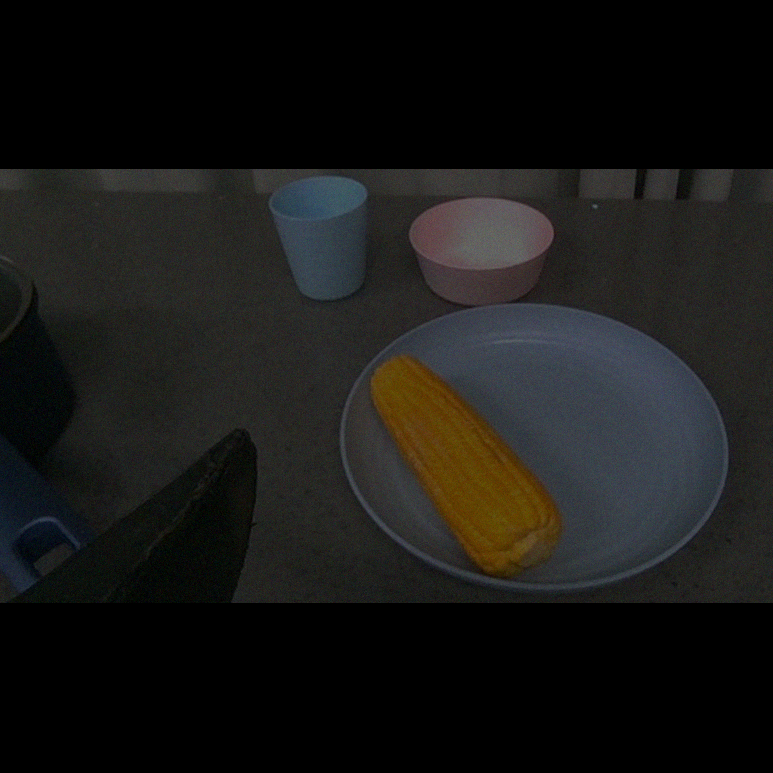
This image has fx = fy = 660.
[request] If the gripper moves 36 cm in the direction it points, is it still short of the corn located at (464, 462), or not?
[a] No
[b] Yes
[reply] a
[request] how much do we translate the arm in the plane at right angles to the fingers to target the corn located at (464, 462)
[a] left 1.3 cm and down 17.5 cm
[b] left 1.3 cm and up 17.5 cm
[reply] a
